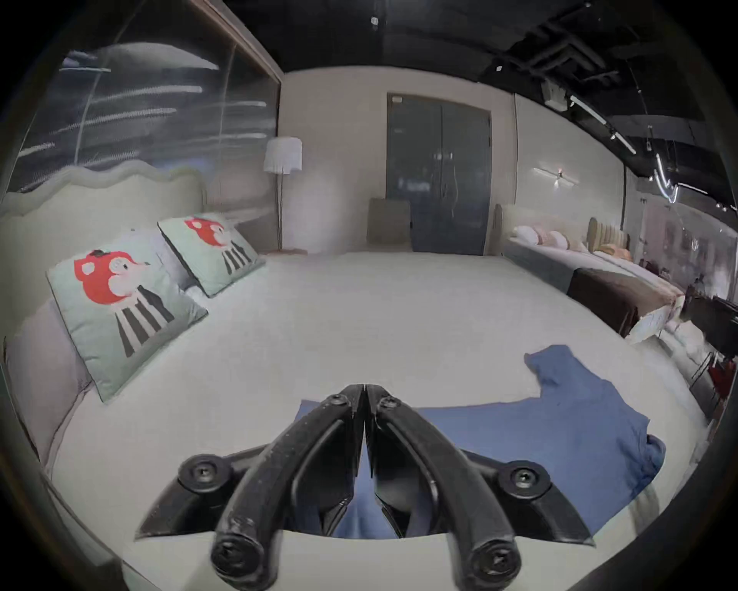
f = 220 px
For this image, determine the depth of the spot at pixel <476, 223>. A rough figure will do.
9 ft, roughly.
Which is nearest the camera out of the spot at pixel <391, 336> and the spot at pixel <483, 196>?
Closer: the spot at pixel <391, 336>
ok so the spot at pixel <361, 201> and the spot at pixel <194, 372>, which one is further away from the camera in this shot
The spot at pixel <361, 201> is more distant.
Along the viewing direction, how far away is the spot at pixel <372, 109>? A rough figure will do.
About 7 ft from the camera.
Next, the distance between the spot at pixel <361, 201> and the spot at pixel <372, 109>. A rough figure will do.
roughly 4 ft
